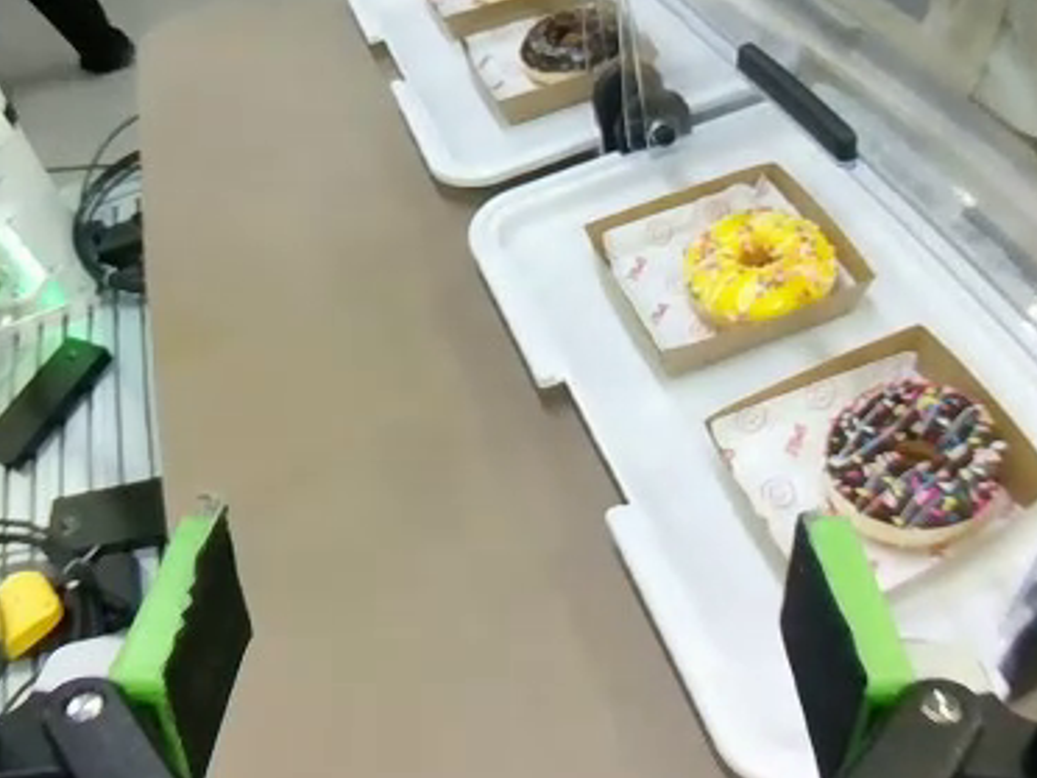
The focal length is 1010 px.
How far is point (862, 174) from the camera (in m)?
0.40
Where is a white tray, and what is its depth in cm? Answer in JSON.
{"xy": [709, 586], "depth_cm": 47.0}
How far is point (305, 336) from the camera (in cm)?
68.9
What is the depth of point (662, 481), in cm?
52.5
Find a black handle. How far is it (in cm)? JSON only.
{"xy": [759, 68], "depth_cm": 45.8}
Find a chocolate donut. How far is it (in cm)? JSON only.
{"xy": [915, 453], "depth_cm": 46.1}
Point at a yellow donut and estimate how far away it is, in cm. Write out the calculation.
Position in the image: (759, 266)
Opposite edges: (688, 288), (829, 241)
Apparent size = √((829 − 688)² + (288 − 241)²) = 149 px
Actual size ≈ 9.2 cm
Depth = focal length × actual size ÷ apparent size = 1010 × 9.2 ÷ 149 = 62.4 cm
